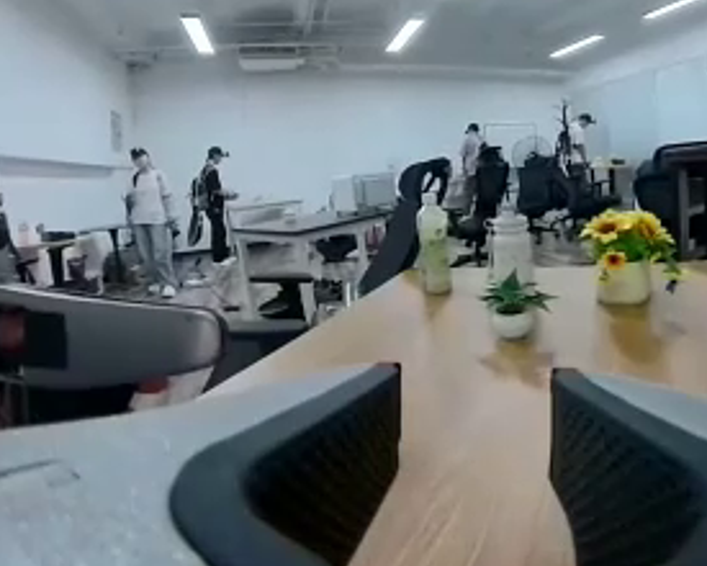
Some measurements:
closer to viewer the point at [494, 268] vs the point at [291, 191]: the point at [494, 268]
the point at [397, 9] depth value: 4.46 meters
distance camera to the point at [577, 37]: 4.40 meters
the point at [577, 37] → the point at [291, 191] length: 4.97 meters
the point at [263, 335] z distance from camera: 1.04 meters
